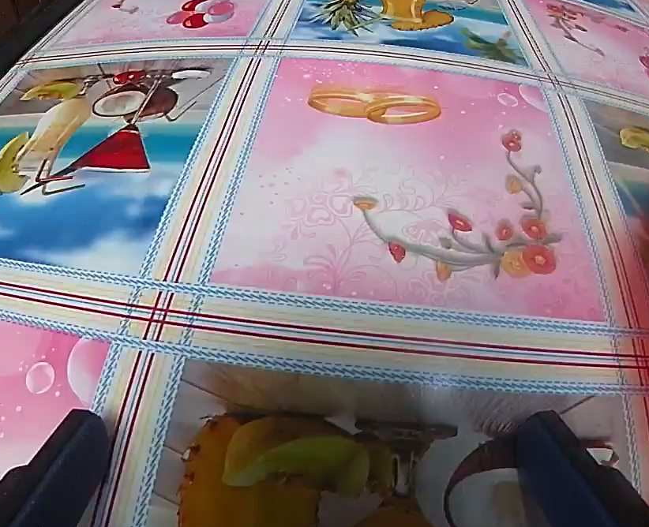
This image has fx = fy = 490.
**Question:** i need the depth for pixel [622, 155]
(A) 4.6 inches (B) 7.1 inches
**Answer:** (B) 7.1 inches

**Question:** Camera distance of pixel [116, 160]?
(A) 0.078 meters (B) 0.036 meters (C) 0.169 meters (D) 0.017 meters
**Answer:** (C) 0.169 meters

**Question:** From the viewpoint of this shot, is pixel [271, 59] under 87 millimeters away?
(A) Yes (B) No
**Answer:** (B) No

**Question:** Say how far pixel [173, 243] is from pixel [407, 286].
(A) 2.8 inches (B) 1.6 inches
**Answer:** (A) 2.8 inches

